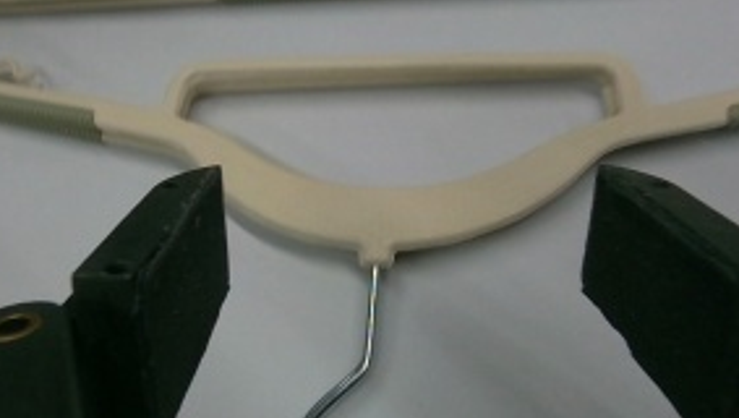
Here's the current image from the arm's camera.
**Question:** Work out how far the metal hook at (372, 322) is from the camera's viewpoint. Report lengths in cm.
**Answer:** Approximately 15.1 centimetres.

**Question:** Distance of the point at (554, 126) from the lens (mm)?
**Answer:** Approximately 180 millimetres.

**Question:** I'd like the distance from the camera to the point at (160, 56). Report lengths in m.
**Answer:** Approximately 0.219 metres.

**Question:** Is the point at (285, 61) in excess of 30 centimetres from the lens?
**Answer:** Nope.

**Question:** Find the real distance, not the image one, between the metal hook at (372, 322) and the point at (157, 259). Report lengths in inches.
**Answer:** Approximately 3.4 inches.

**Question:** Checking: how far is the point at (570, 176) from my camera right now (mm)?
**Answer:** Approximately 166 millimetres.

